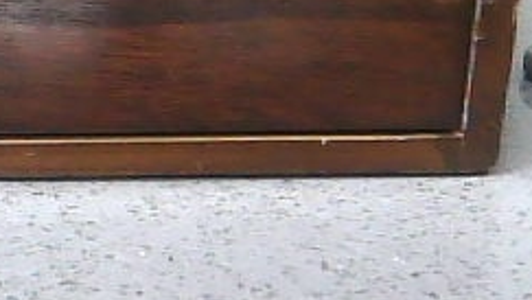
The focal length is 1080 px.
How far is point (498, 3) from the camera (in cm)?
32.5
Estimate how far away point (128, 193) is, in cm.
34.8
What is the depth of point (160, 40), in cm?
33.2
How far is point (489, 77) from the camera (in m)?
0.333
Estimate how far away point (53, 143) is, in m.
0.345
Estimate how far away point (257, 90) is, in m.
0.337
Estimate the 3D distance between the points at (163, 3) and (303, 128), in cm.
5.9
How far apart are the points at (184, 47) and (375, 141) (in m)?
0.068
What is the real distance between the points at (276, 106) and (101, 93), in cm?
5.5
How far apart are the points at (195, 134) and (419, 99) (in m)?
0.071
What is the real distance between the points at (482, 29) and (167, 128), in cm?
10.1
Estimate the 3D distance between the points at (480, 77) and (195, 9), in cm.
9.1
